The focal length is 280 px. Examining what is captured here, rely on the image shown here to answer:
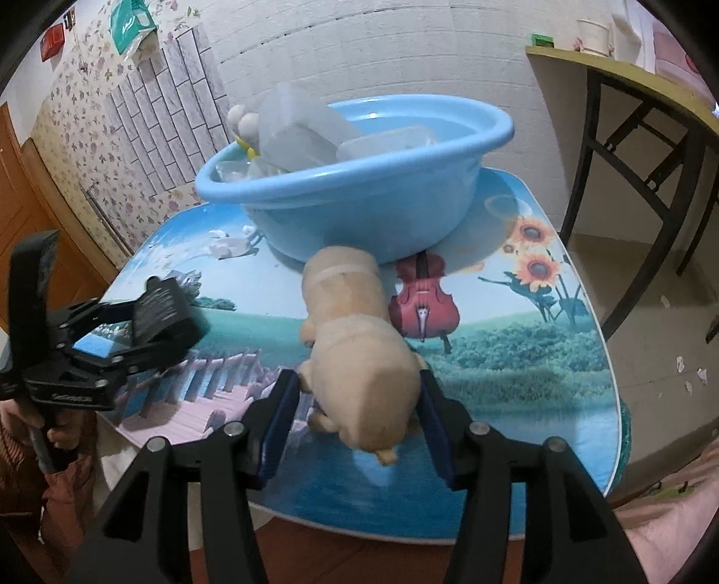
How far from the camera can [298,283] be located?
0.676ft

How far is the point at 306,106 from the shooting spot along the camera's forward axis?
0.131m

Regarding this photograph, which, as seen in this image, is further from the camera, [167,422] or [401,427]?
[167,422]

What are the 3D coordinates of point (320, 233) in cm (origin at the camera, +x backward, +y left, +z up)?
(-15.6, 2.1, 4.0)

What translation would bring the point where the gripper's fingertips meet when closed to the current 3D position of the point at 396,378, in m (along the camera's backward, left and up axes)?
(0.038, -0.012, 0.011)

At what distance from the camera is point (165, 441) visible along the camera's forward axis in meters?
0.061

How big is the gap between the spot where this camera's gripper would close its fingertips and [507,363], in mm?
81

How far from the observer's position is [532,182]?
2.299 feet

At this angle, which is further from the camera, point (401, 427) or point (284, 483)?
point (284, 483)

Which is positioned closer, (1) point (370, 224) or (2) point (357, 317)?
(2) point (357, 317)

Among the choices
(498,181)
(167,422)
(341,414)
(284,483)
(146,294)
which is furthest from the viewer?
(498,181)

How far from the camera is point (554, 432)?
10.0 cm

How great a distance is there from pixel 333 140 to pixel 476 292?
0.129 m

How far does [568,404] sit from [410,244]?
0.138m

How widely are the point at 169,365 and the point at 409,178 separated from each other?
8.16 inches

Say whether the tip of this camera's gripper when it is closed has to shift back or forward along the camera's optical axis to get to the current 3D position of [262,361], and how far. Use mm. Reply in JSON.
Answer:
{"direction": "forward", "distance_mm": 36}

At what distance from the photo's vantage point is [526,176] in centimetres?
69.2

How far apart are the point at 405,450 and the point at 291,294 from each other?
0.440 ft

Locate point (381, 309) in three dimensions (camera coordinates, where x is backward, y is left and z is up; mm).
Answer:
(-130, -11, -3)

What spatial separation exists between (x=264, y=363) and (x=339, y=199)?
0.108 metres

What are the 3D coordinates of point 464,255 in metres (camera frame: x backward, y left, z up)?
(-0.192, -0.080, 0.036)

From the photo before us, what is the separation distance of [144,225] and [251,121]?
1493 mm

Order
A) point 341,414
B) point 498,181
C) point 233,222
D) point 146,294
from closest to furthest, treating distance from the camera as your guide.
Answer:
point 341,414 < point 146,294 < point 498,181 < point 233,222

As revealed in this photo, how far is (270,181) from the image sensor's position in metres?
0.110

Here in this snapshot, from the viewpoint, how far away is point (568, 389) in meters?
0.111

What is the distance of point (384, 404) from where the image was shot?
0.285 ft

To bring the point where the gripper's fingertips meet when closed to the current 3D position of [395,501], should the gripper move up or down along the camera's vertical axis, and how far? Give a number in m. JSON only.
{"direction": "down", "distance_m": 0.053}
